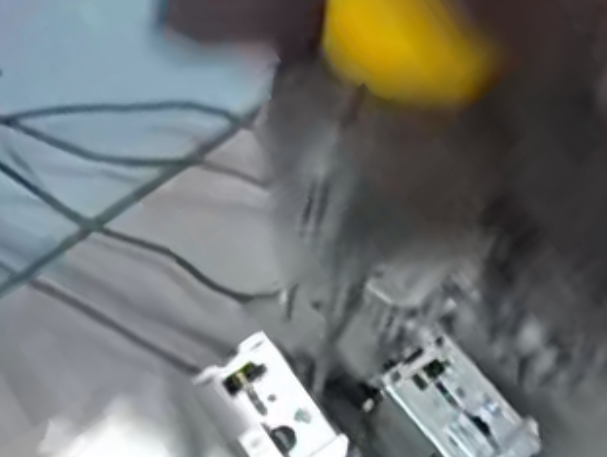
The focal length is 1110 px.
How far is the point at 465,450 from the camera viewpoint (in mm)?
260

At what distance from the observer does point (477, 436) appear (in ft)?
0.856

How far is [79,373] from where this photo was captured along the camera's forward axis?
13.44 inches

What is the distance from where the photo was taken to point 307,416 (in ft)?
0.848

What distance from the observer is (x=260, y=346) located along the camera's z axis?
26.5 cm

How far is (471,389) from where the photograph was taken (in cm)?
27.1
